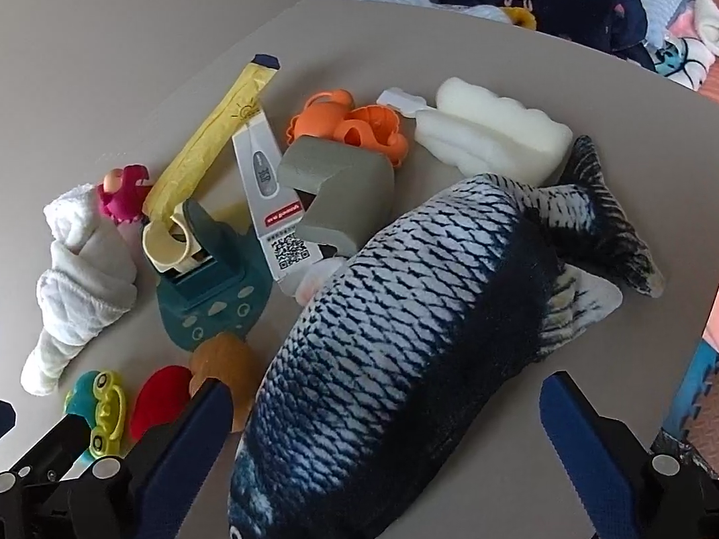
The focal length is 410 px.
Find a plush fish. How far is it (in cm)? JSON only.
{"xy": [405, 341], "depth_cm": 12.5}
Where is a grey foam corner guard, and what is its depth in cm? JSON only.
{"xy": [338, 194], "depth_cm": 19.1}
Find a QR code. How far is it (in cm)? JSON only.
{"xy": [291, 252], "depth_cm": 19.3}
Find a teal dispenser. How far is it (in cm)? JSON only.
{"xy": [204, 281], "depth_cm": 21.5}
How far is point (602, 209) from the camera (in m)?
0.16
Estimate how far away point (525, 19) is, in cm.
39.6
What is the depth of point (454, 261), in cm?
13.4
